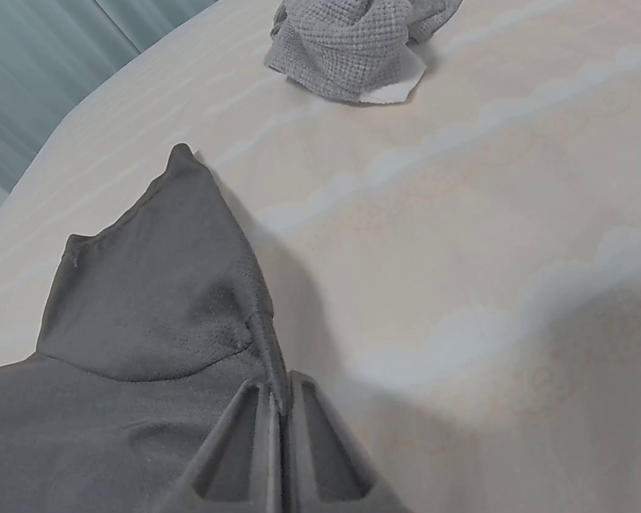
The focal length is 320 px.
Q: How far away does the surface at 394,340 sit from the point where this was shot?
A: 9.9 centimeters
Q: checking depth order, the surface at 433,337 or the surface at 395,131 nearer the camera?
A: the surface at 433,337
Q: Can you measure the surface at 315,237 to the surface at 394,340?
A: 5.3 centimeters
Q: For this image, determine the depth of the surface at 144,237.
A: 17.5 centimeters
Q: I want the one farther from the camera, the surface at 315,237 or the surface at 99,237.
A: the surface at 99,237
Q: Calculate the distance from the surface at 395,131 to the surface at 144,237.
A: 15.5 centimeters
Q: what is distance of the surface at 464,395 to the camera
A: 8.4 centimeters
Q: distance from the surface at 99,237 to the surface at 433,337?
A: 22.1 centimeters
